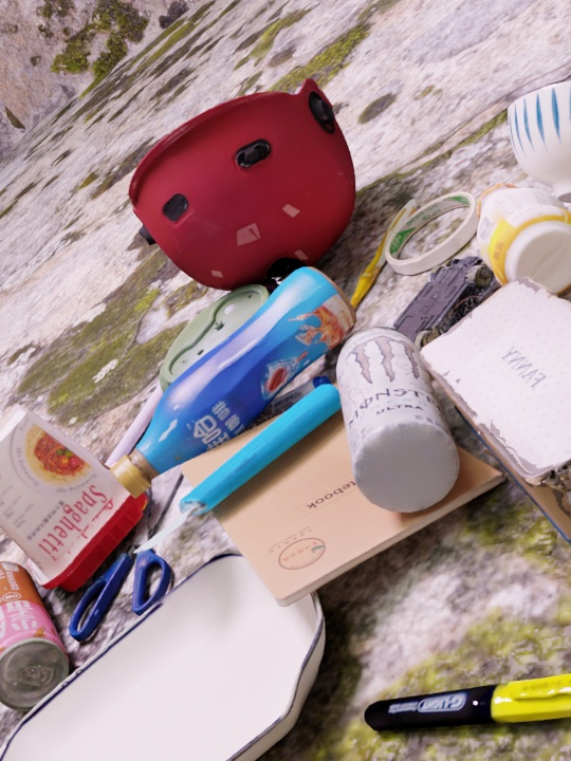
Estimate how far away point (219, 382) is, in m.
0.706
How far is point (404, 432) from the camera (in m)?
0.558
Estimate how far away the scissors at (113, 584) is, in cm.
75.3
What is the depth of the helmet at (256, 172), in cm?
87.8
